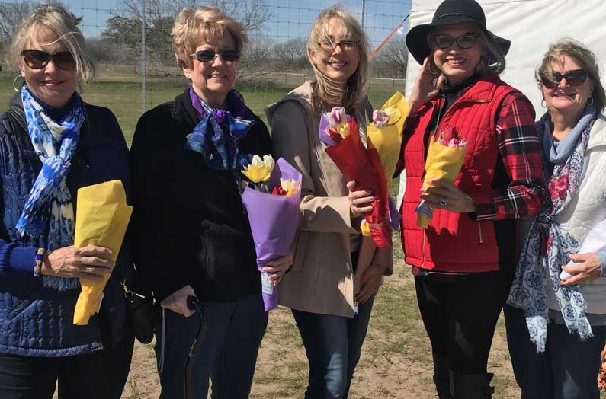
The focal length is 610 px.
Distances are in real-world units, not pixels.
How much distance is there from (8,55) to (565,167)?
219cm

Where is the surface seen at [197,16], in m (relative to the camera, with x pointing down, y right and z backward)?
(-0.69, -0.40, -2.33)

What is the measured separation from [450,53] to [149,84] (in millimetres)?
10300

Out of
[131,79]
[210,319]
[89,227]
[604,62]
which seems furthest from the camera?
[131,79]

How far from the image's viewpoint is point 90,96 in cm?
1695

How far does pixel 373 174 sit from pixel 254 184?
0.46 metres

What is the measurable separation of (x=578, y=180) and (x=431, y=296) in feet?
2.57

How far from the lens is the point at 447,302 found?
2667mm

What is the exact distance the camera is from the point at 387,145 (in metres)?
2.35

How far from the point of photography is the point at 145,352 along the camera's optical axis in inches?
168

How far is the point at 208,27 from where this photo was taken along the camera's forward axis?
90.6 inches

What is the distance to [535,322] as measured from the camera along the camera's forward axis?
2557mm

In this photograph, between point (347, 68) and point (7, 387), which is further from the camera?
point (347, 68)

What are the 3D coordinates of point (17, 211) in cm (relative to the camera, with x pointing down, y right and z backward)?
(4, -93, -199)

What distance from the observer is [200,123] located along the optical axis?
2271 millimetres

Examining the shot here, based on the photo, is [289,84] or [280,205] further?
[289,84]

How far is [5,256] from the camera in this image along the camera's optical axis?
6.36 feet

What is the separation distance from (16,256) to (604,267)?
7.16 ft

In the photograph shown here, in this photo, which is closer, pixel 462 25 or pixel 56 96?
pixel 56 96

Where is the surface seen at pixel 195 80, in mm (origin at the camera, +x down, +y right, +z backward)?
(-457, -412, -2352)

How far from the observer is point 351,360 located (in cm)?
272

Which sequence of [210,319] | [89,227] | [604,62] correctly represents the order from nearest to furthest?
1. [89,227]
2. [210,319]
3. [604,62]

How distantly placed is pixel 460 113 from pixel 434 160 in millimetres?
345
